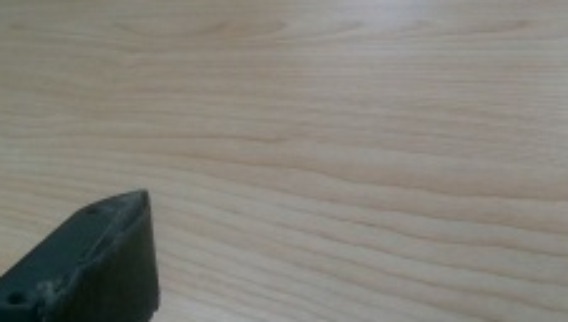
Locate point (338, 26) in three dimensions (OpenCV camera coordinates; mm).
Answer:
(30, -73, 303)

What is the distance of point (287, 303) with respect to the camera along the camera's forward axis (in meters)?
0.180

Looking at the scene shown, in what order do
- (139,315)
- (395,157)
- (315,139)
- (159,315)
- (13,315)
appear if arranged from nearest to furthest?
1. (13,315)
2. (139,315)
3. (159,315)
4. (395,157)
5. (315,139)

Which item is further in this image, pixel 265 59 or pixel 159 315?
pixel 265 59

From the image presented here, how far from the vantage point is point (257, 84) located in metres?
0.284

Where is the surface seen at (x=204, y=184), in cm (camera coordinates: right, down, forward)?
(-3.3, 1.0, 23.7)

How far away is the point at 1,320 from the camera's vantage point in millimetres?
65

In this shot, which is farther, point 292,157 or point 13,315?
point 292,157

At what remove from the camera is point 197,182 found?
0.790 ft

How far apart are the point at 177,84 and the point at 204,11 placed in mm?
82

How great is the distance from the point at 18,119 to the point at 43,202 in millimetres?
94

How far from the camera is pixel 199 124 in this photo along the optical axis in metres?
0.273

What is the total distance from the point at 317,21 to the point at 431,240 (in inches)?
6.82

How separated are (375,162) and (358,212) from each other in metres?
0.026

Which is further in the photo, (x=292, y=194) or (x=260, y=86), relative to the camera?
(x=260, y=86)

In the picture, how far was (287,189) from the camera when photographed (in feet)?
0.720

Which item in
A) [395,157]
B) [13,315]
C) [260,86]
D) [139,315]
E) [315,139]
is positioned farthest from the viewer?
[260,86]

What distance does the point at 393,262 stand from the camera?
0.584 feet

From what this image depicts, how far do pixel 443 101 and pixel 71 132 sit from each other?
197 mm

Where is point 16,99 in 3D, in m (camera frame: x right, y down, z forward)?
(-0.165, -0.038, 0.355)

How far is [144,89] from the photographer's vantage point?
315 mm

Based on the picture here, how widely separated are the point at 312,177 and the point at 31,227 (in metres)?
0.131

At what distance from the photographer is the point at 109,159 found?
0.901 ft
